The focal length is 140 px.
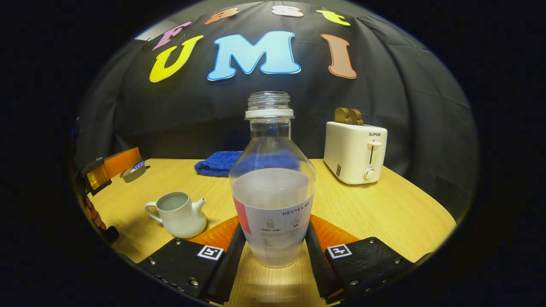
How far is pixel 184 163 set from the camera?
0.456 metres

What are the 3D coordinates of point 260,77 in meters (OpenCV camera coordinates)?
(-0.044, -0.306, 0.386)

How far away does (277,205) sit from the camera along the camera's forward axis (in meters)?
0.072

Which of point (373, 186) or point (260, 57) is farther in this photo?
point (260, 57)

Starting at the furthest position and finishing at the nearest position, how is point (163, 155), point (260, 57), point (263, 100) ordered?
point (163, 155), point (260, 57), point (263, 100)

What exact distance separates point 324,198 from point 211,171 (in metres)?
0.298

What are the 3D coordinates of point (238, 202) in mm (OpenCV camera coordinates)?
(-23, 33, 81)

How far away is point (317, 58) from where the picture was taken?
362mm

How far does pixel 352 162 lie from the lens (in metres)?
0.257

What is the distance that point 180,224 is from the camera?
5.12 inches

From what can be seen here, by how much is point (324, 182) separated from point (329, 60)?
0.512m

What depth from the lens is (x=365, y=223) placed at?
6.00 inches

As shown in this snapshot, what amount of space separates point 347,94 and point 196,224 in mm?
601

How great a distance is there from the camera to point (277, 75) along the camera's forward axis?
38.4cm

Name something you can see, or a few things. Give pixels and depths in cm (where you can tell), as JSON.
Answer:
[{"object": "bottle", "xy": [273, 192], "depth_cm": 7.1}, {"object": "table", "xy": [384, 213]}, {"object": "teapot", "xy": [177, 213], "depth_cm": 13.0}, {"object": "lid", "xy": [133, 170]}]

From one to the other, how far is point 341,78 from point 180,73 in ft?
2.141

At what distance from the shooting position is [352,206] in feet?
0.668

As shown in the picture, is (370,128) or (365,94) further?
(365,94)
